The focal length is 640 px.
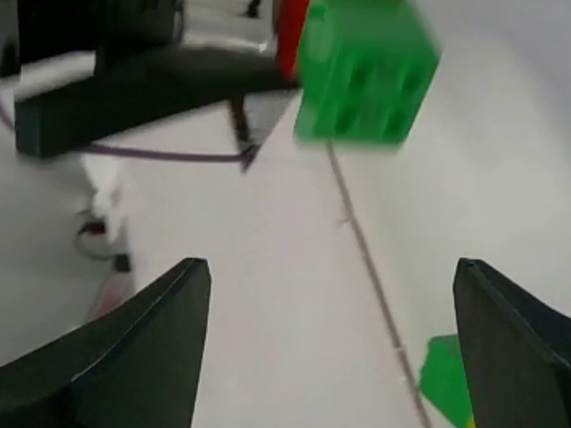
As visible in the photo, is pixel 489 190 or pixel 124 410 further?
pixel 489 190

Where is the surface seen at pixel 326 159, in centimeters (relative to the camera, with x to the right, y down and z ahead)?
(3.2, -4.2, 48.7)

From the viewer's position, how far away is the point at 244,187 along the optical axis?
613mm

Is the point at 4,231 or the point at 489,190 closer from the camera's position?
the point at 489,190

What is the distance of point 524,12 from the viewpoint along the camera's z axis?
320 mm

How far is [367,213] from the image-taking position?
1.465 ft

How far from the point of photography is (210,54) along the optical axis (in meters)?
0.243

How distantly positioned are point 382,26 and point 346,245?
0.963 feet

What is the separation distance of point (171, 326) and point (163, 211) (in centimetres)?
72.1

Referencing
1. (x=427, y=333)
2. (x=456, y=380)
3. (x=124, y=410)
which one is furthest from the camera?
(x=427, y=333)

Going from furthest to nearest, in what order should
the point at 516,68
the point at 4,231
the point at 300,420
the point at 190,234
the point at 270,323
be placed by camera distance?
the point at 4,231, the point at 190,234, the point at 270,323, the point at 300,420, the point at 516,68

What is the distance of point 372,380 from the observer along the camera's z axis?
434mm

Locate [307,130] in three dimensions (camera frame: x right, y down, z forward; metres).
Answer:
(0.007, -0.026, 0.197)

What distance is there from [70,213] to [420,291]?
4.039ft

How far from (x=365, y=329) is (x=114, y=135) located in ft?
0.891

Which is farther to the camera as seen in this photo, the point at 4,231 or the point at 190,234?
the point at 4,231

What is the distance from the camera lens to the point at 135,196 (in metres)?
0.942

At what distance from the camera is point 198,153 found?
2.361 feet

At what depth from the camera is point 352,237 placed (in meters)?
0.454

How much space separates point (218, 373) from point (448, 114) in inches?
15.92

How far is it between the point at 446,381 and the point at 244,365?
328 mm

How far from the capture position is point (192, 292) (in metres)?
0.134

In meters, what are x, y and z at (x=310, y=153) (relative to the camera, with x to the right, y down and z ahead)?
(0.020, -0.048, 0.506)
